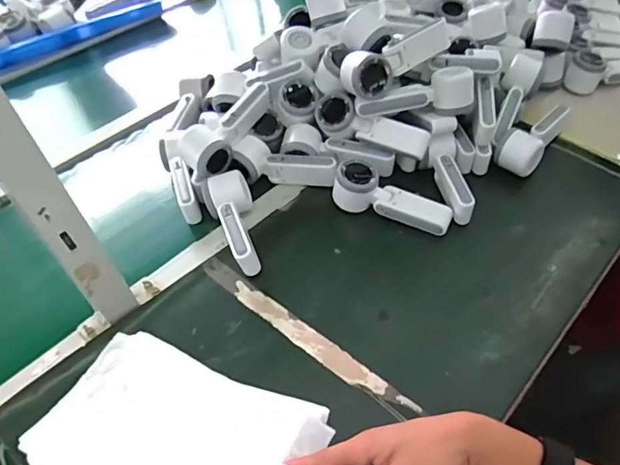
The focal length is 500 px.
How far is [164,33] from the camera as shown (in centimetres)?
126.6

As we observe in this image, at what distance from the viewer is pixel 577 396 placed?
136.4cm

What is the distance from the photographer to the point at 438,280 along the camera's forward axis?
61.4 cm

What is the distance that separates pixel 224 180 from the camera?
698 mm

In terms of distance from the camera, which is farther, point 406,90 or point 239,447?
point 406,90

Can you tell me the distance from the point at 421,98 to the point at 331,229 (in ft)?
0.733

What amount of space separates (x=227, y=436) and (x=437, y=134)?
19.38 inches

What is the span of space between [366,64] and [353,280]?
0.937 ft

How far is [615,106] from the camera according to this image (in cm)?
87.9

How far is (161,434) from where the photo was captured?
469 millimetres

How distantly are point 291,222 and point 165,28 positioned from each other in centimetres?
79.4

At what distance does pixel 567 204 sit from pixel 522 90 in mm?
193

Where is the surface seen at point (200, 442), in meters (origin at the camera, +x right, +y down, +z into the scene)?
(-0.102, 0.198, 0.466)

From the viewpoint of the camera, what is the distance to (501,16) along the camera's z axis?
2.641 ft

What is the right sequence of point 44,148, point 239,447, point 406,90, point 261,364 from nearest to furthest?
point 239,447
point 261,364
point 406,90
point 44,148

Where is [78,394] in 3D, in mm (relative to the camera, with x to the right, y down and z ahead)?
(-215, 154, 483)

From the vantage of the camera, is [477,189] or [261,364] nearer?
[261,364]

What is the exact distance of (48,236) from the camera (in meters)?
0.500

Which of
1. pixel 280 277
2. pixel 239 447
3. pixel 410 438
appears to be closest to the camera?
pixel 410 438

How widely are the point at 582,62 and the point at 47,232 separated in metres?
0.841

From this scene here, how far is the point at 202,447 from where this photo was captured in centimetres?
46.4

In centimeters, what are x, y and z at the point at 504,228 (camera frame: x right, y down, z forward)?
(27.3, -0.4, 68.1)

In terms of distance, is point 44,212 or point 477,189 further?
point 477,189
